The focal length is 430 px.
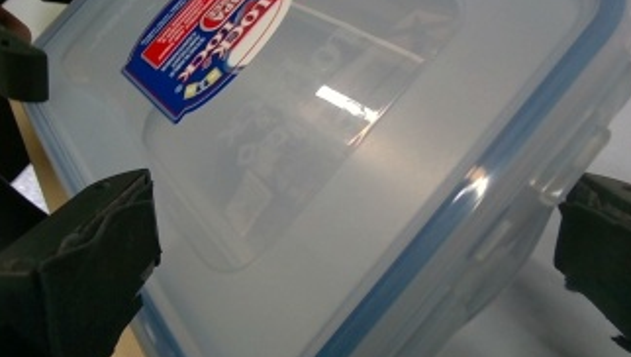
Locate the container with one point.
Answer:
(345, 163)

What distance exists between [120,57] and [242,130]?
0.226 feet

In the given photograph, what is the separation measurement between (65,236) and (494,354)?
115mm

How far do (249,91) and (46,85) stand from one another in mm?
98

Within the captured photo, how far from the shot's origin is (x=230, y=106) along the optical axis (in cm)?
11.1

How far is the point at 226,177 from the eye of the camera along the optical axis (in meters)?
0.103

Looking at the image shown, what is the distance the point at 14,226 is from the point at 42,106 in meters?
0.346

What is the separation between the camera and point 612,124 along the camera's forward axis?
13.4 cm

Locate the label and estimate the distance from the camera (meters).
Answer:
(206,32), 0.128 meters

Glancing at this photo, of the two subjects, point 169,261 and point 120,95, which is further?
point 120,95

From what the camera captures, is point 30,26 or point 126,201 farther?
point 30,26

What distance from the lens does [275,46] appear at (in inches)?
4.45

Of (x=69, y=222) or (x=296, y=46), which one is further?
(x=296, y=46)

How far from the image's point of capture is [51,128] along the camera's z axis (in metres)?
0.149

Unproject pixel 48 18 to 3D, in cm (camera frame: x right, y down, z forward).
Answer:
(-22.4, -13.4, 35.1)

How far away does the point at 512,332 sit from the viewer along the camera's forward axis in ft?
0.405

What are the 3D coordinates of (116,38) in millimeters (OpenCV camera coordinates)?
(-72, -51, 152)

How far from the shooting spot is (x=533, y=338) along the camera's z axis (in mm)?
120

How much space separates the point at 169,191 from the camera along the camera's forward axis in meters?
0.109
